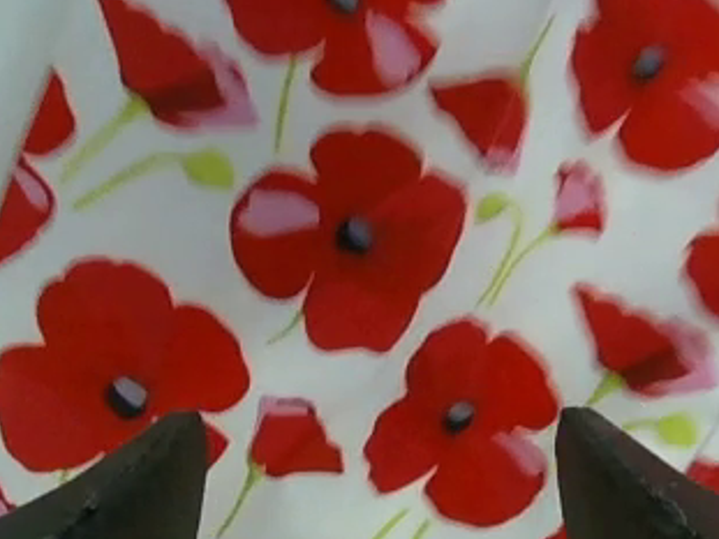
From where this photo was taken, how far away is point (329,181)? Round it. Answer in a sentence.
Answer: The distance between the lens and point (329,181) is 0.25 m.
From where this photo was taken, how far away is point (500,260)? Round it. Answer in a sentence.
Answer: The distance between the lens and point (500,260) is 0.26 m.
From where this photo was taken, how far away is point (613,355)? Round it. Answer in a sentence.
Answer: The distance between the lens and point (613,355) is 0.26 m.
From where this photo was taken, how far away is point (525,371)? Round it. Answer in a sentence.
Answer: The distance between the lens and point (525,371) is 0.26 m.
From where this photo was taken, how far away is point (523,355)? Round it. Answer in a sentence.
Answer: The distance between the lens and point (523,355) is 0.26 m.
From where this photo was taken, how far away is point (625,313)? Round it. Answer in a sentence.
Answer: The distance between the lens and point (625,313) is 0.26 m.
